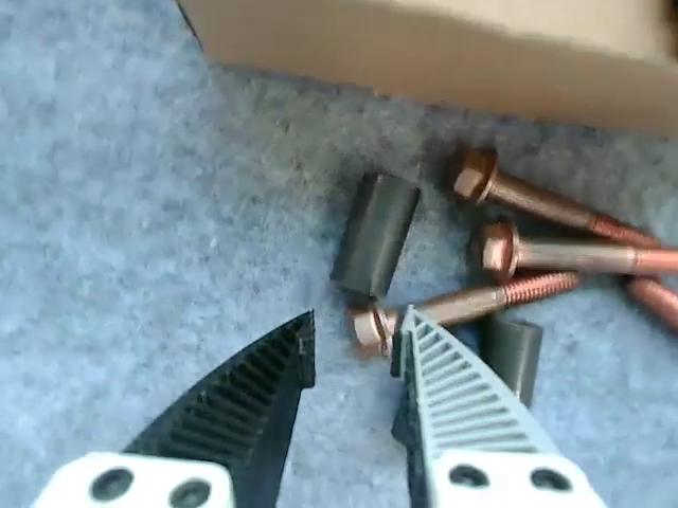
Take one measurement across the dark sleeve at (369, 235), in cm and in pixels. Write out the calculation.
True span ≈ 1.6 cm
Endpoints: (346, 228), (402, 247)
Span in pixels = √((402 − 346)² + (247 − 228)²) = 59 px
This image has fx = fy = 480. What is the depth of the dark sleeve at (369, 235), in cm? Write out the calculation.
Depth = focal length × true span ÷ span in pixels = 480 × 1.6 ÷ 59 = 13.0 cm
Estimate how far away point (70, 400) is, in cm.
13.2
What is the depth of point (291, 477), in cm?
14.0
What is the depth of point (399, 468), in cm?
14.4
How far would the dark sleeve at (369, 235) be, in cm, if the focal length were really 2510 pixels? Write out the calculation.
Depth = focal length × true span ÷ span in pixels = 2510 × 1.6 ÷ 59 = 68.1 cm
